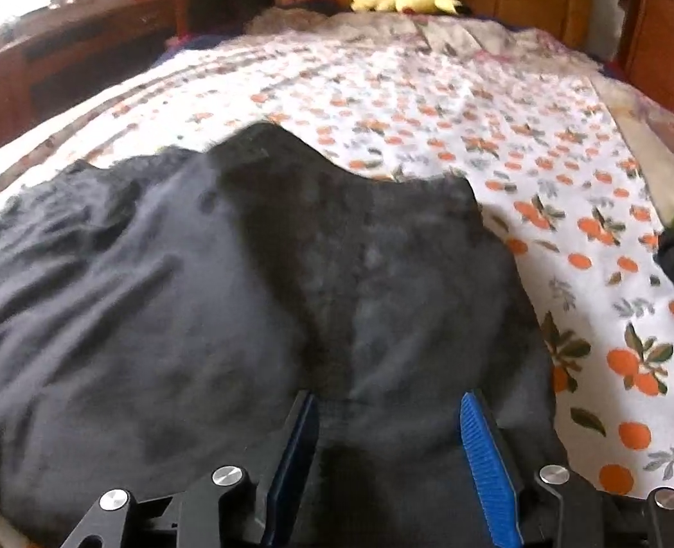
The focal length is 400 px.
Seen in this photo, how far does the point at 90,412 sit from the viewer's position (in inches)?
5.35

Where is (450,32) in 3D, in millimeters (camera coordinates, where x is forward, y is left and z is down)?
(1193, -376, -883)

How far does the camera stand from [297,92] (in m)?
0.626

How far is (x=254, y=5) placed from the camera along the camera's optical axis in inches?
58.75

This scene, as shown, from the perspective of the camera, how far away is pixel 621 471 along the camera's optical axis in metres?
0.134

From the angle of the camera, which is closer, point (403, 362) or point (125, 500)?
point (125, 500)

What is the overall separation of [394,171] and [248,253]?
23.4 cm

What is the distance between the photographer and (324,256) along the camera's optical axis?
0.207 m

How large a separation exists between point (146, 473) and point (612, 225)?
1.312 ft

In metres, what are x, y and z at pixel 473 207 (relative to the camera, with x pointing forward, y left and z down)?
(0.250, -0.090, -0.045)

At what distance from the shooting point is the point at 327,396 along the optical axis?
0.465ft

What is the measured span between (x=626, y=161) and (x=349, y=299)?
44.8 centimetres

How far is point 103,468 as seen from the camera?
0.117 meters

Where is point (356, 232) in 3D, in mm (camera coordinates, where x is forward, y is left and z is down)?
(225, -11, -23)

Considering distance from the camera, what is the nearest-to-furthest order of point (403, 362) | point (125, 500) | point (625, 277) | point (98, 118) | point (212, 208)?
point (125, 500)
point (403, 362)
point (212, 208)
point (625, 277)
point (98, 118)

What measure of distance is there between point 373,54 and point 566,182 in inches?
28.30

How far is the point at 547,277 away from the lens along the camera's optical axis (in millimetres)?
260

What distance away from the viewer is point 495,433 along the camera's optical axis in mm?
88

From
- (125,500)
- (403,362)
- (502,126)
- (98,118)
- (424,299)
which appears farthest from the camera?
(98,118)

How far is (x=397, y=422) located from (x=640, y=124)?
653 mm

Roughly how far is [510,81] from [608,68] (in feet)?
2.515

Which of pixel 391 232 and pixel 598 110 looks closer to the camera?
pixel 391 232

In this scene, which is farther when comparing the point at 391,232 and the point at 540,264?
the point at 540,264
